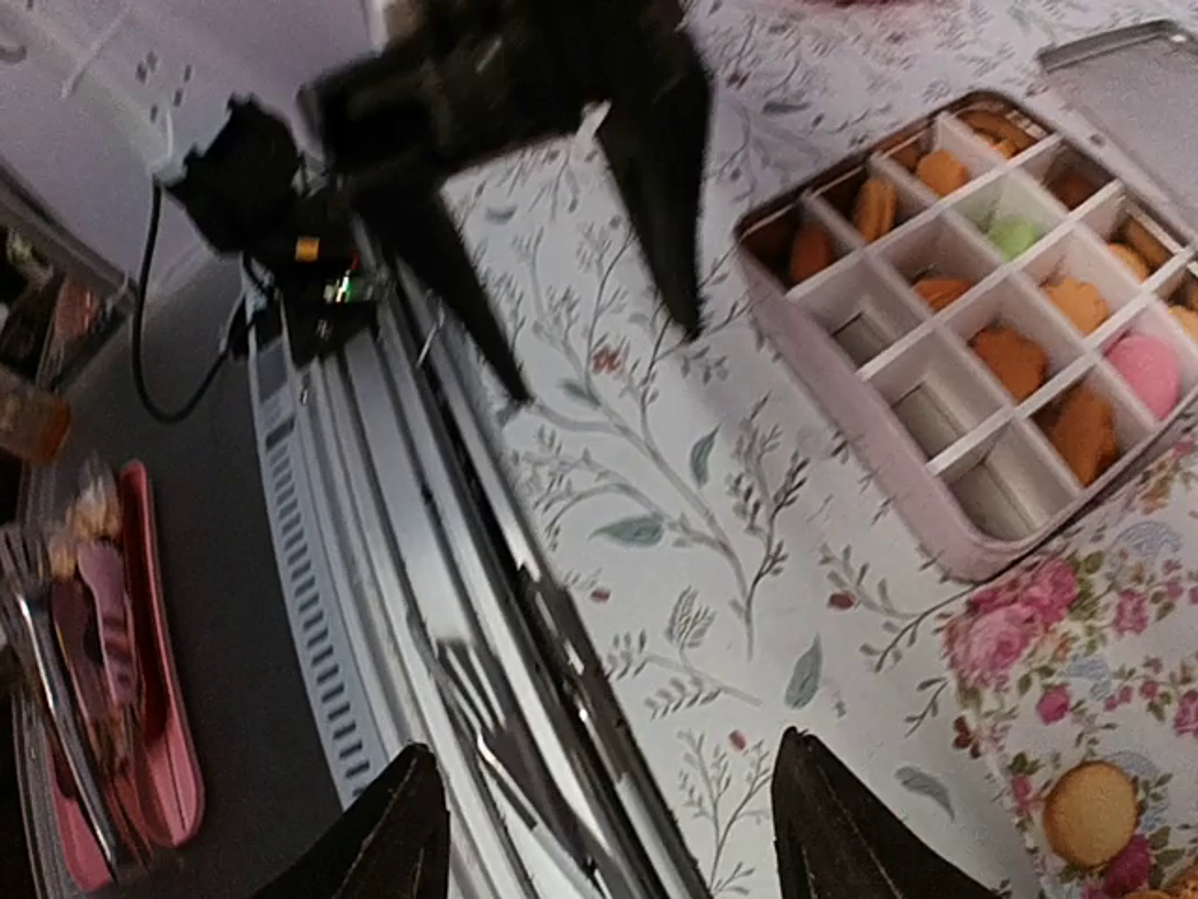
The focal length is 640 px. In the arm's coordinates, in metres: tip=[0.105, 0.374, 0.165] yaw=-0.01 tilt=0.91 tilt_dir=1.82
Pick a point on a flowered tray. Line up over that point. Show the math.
Flowered tray: at (1071, 654)
Spot straight below the gripper: (739, 735)
Gap right in the picture ≈ 0.139 m
Gap up in the picture ≈ 0.012 m
Picture right, in the arm's axes = (cos(yaw), sin(yaw)) = (cos(-0.01), sin(-0.01)) = (1.000, -0.010)
Picture up, in the arm's axes = (-sin(yaw), cos(yaw)) = (0.010, 1.000)
Move = gap right · picture right + gap up · picture up = 0.139 · (1.000, -0.010) + 0.012 · (0.010, 1.000) = (0.139, 0.011) m
Target = tip + move = (0.105, 0.374) + (0.139, 0.011) = (0.244, 0.385) m
Distance to move = √(0.139² + 0.011²) = 0.139 m
Lined up to begin with (within 0.02 m)? 0.139 ≥ 0.02, so no
